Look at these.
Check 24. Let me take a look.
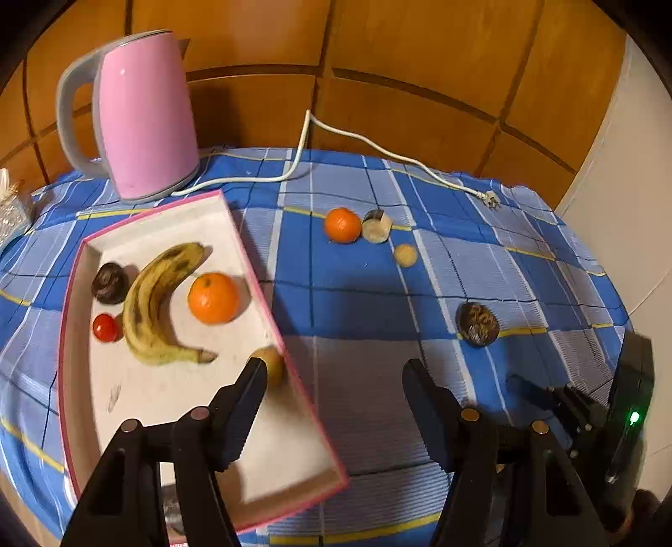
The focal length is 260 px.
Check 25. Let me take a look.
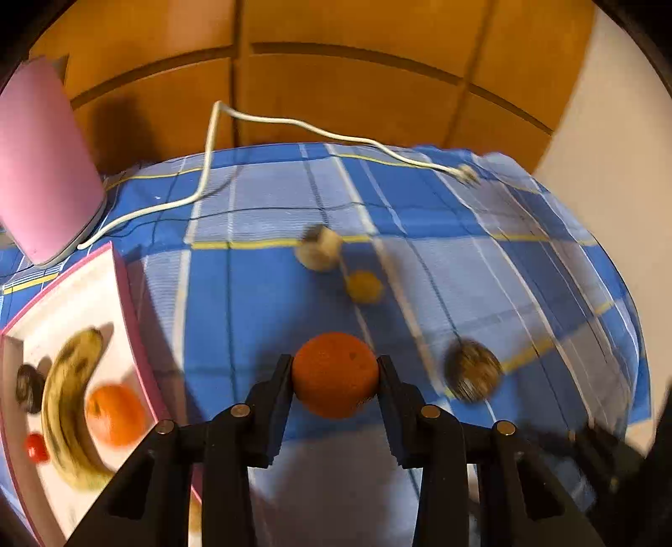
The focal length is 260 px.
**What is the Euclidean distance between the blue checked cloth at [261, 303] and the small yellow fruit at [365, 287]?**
8 centimeters

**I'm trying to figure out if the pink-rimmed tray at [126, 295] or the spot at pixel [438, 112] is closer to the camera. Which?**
the pink-rimmed tray at [126, 295]

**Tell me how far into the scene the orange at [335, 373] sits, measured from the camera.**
9 centimeters

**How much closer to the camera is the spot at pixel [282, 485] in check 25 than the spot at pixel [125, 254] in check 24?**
10 centimeters

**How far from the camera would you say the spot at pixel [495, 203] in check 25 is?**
35 centimeters

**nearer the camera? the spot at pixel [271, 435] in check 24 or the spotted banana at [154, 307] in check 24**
the spot at pixel [271, 435] in check 24

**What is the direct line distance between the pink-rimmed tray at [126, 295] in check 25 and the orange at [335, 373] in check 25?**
17 centimeters

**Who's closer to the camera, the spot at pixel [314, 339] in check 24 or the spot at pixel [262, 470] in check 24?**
the spot at pixel [262, 470] in check 24

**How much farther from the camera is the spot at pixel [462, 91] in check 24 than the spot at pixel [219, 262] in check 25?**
14 centimeters

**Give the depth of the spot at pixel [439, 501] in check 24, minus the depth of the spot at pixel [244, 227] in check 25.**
-9 centimeters

